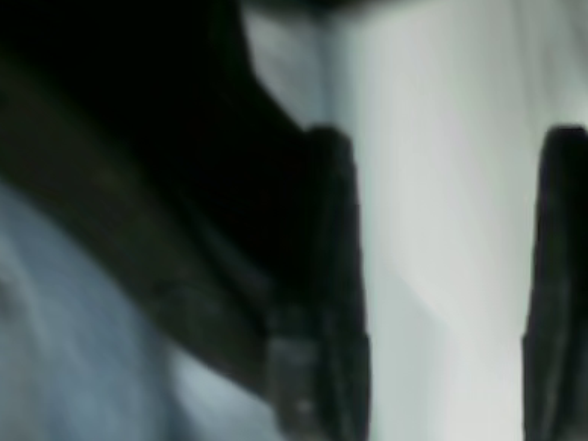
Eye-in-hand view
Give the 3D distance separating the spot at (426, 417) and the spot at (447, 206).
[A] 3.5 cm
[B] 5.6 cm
[B] 5.6 cm

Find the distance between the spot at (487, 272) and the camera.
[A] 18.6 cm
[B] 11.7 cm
[A] 18.6 cm

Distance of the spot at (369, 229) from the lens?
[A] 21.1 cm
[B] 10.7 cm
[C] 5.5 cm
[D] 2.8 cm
[A] 21.1 cm

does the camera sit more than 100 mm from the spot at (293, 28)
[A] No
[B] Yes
[B] Yes

